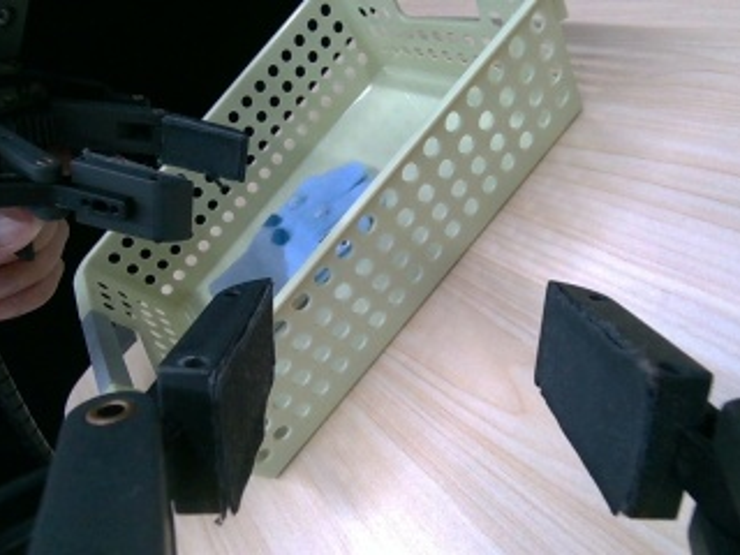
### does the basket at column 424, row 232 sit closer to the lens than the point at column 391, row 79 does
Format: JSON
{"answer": true}

